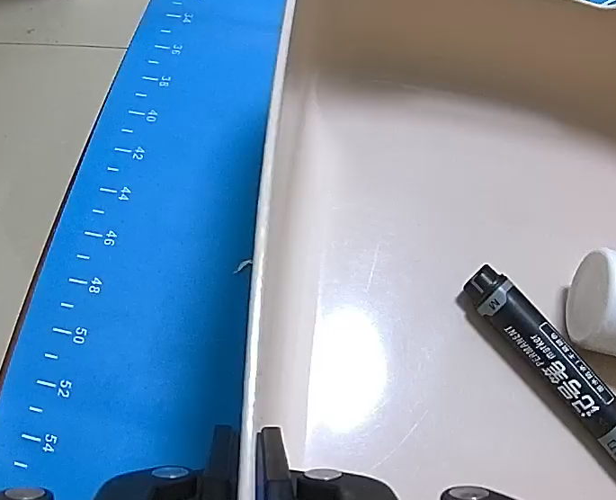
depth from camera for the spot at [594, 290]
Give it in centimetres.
I'd estimate 22.8 centimetres.
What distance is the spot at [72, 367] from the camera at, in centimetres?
That's 21.1 centimetres.
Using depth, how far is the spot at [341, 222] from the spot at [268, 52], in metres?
About 0.088 metres.
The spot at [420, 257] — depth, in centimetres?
25.2 centimetres, roughly.
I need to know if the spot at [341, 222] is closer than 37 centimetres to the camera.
Yes.
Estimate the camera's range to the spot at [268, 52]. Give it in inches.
Roughly 11.3 inches from the viewpoint.
